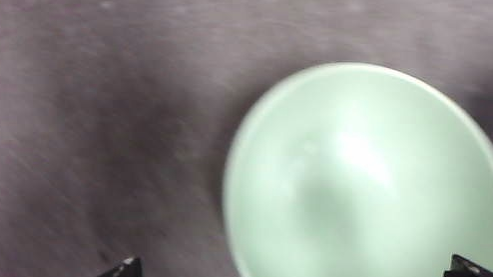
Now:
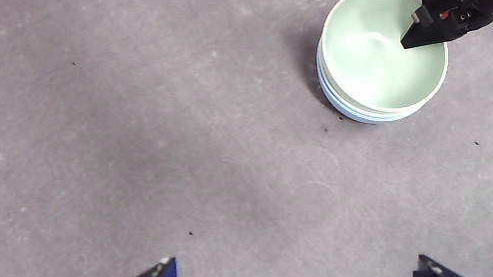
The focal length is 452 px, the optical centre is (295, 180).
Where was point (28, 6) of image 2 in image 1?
out of view
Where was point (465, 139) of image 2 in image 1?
out of view
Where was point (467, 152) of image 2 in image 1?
out of view
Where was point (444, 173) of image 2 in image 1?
out of view
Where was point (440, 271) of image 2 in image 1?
on the gripper
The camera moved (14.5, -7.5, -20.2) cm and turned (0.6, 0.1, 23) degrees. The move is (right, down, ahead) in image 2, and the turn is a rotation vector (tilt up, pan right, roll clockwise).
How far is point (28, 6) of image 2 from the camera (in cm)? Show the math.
Match in image 1: out of view, so can't triangulate
Depth by eye: about 53.9 cm
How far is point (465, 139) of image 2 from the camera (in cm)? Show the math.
Match in image 1: out of view, so can't triangulate
Depth by eye: about 54.9 cm
